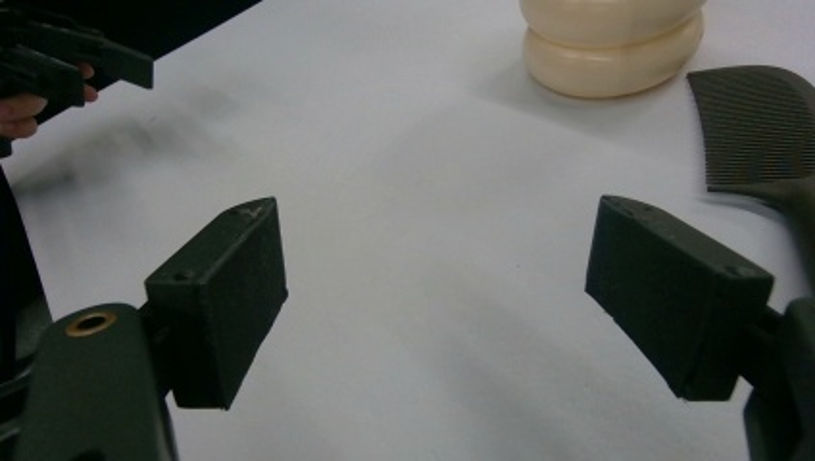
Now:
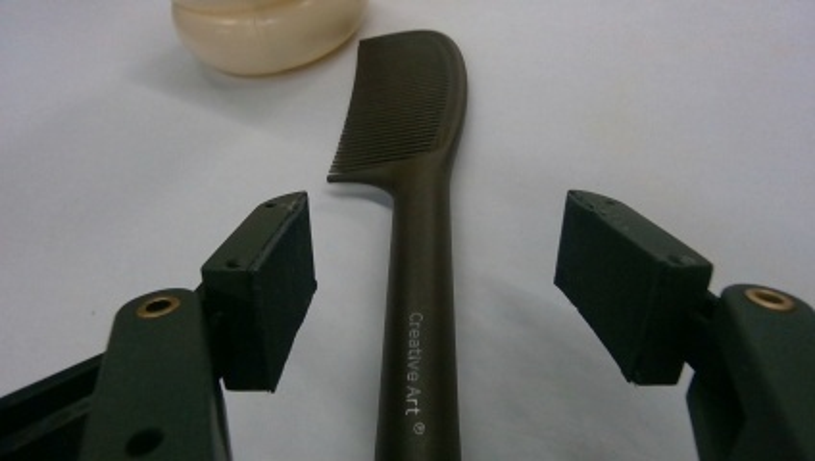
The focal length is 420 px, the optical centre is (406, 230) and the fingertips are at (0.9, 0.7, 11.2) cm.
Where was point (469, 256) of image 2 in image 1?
out of view
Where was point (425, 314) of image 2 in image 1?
out of view
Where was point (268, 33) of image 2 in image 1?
[626, 66]
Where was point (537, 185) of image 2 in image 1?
out of view
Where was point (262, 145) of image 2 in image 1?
[618, 155]
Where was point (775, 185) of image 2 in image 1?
out of view
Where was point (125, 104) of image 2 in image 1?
[478, 114]
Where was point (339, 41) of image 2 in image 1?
[672, 73]
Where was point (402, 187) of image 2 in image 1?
[797, 202]
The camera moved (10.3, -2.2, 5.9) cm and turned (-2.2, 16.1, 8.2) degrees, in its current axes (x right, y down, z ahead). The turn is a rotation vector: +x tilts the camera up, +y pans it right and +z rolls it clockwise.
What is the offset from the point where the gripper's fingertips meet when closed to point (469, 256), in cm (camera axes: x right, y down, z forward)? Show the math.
In image 1: out of view, so can't triangulate
Depth by eye ≈ 13.3 cm
Right of the camera = (x - centre x) × depth / focal length = (469 - 406) × 13.3 / 420 = 2.0 cm
Down from the camera = (y - centre y) × depth / focal length = (256 - 230) × 13.3 / 420 = 0.8 cm
From the fingertips = (right, down, depth) - fingertips = (2.0, 0.8, 13.3) - (0.9, 0.7, 11.2) = (1.1, 0.1, 2.1) cm
Between the fingers? no
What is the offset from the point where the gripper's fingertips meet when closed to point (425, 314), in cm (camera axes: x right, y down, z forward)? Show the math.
In image 1: out of view, so can't triangulate
Depth by eye ≈ 10.8 cm
Right of the camera = (x - centre x) × depth / focal length = (425 - 406) × 10.8 / 420 = 0.5 cm
Down from the camera = (y - centre y) × depth / focal length = (314 - 230) × 10.8 / 420 = 2.2 cm
From the fingertips = (right, down, depth) - fingertips = (0.5, 2.2, 10.8) - (0.9, 0.7, 11.2) = (-0.4, 1.5, -0.4) cm
Between the fingers? maybe
